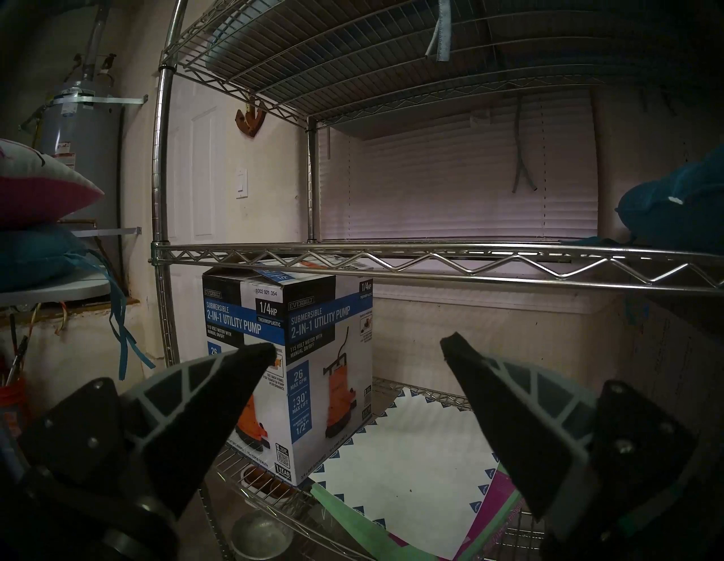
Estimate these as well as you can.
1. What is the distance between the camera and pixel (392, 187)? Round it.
85 cm
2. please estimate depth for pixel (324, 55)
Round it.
47 cm
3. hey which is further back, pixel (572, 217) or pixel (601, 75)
pixel (572, 217)
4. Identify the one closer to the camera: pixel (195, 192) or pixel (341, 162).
pixel (341, 162)
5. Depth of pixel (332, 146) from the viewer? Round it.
95 cm
